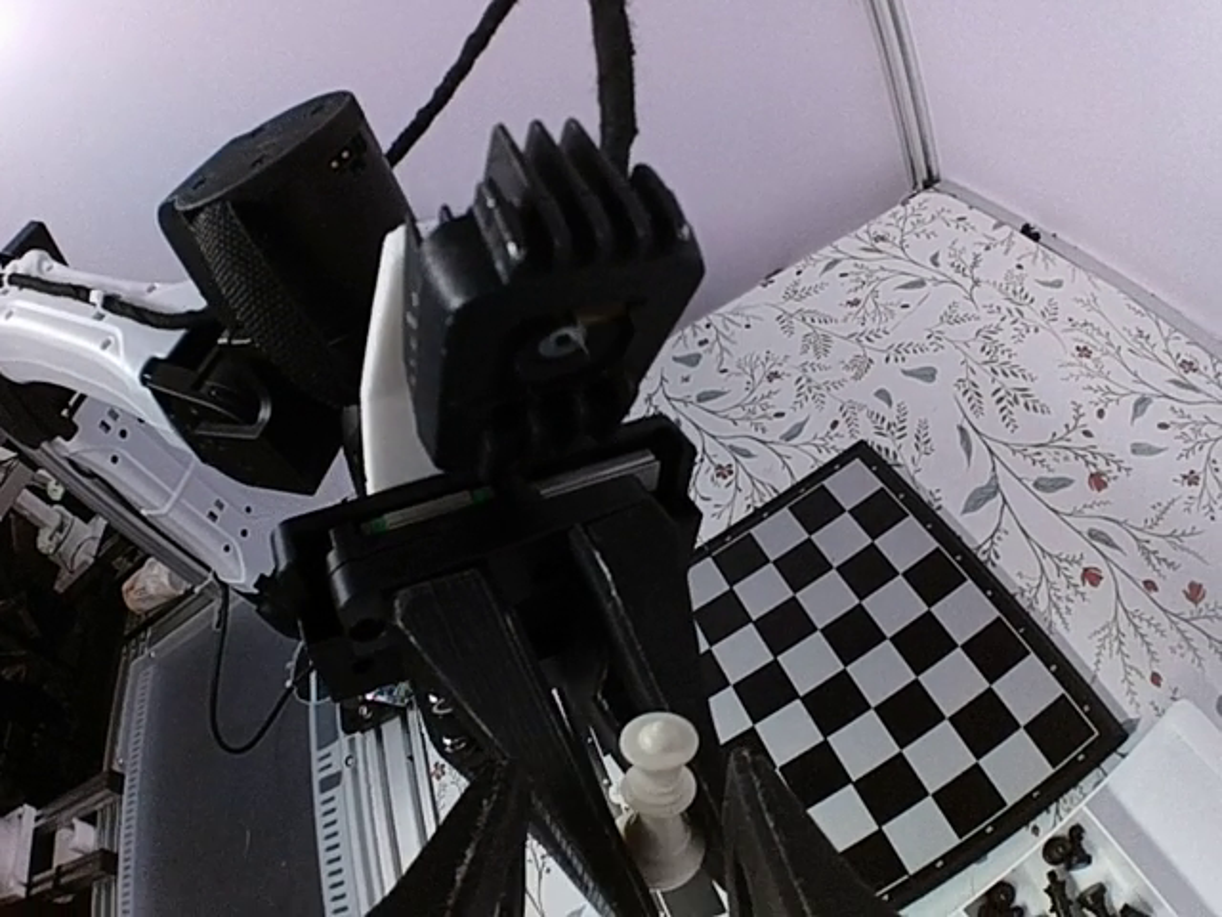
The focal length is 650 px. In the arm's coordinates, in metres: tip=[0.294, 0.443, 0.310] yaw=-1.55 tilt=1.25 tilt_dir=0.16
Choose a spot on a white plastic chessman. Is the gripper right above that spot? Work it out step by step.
White plastic chessman: at (659, 744)
Going straight down, the gripper lands at: (636, 795)
Error right in the picture ~ 0.007 m
Error up in the picture ~ 0.007 m
Picture right, in the arm's axes = (cos(yaw), sin(yaw)) = (cos(-1.55), sin(-1.55)) = (0.021, -1.000)
Picture up, in the arm's axes = (-sin(yaw), cos(yaw)) = (1.000, 0.021)
Move = error right * picture right + error up * picture up = 0.007 * (0.021, -1.000) + 0.007 * (1.000, 0.021) = (0.007, -0.007) m
Target = tip + move = (0.294, 0.443) + (0.007, -0.007) = (0.301, 0.436) m
Length of the move = sqrt(0.007**2 + (-0.007)**2) = 0.010 m
Lined up (within 0.02 m)? 0.010 < 0.02, so yes
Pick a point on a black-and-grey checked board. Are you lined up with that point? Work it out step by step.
Black-and-grey checked board: at (919, 711)
Going straight down, the gripper lands at: (636, 795)
Error right in the picture ~ 0.063 m
Error up in the picture ~ 0.091 m
Picture right, in the arm's axes = (cos(yaw), sin(yaw)) = (cos(-1.55), sin(-1.55)) = (0.021, -1.000)
Picture up, in the arm's axes = (-sin(yaw), cos(yaw)) = (1.000, 0.021)
Move = error right * picture right + error up * picture up = 0.063 * (0.021, -1.000) + 0.091 * (1.000, 0.021) = (0.092, -0.061) m
Target = tip + move = (0.294, 0.443) + (0.092, -0.061) = (0.386, 0.382) m
Length of the move = sqrt(0.092**2 + (-0.061)**2) = 0.110 m
Lined up (within 0.02 m)? 0.110 >= 0.02, so no
